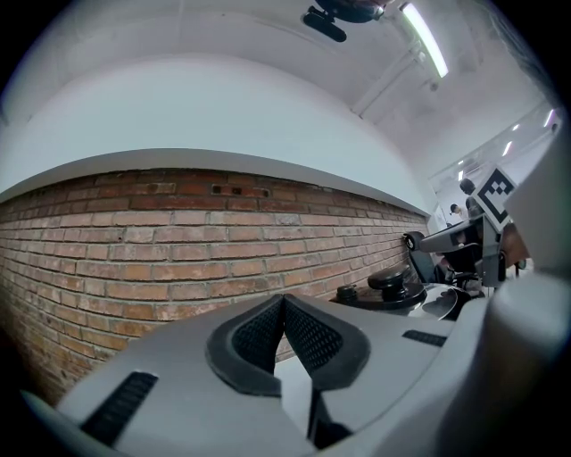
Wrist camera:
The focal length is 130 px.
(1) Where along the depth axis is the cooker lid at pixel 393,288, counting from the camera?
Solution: 5.8in
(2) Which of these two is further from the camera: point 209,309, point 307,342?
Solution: Point 209,309
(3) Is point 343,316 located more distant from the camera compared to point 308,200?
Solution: No
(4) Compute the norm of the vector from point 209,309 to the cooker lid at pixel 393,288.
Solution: 17.5in
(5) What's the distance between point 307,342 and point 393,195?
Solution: 45.8in
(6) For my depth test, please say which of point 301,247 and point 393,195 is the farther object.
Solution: Point 393,195
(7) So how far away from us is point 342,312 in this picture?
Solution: 2.9in
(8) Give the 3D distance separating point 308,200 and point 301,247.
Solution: 9.5in
